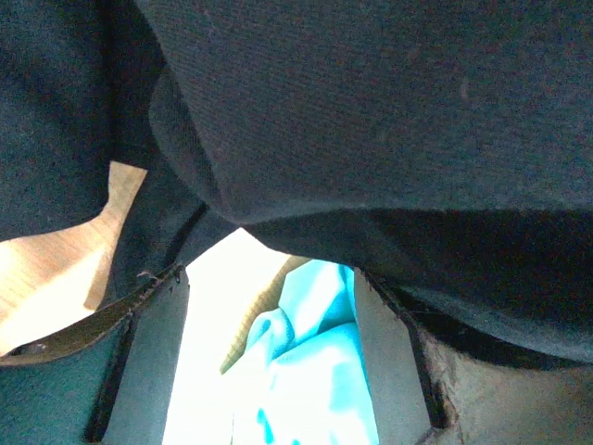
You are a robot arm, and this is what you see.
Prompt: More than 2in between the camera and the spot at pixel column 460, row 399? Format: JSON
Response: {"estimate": true}

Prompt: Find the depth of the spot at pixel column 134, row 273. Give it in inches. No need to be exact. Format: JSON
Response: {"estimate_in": 6}

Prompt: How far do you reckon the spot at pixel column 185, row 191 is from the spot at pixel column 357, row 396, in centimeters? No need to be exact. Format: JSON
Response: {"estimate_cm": 12}

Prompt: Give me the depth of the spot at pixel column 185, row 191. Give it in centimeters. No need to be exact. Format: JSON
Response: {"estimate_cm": 17}

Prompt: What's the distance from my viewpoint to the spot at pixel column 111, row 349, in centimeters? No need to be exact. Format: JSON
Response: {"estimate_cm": 7}

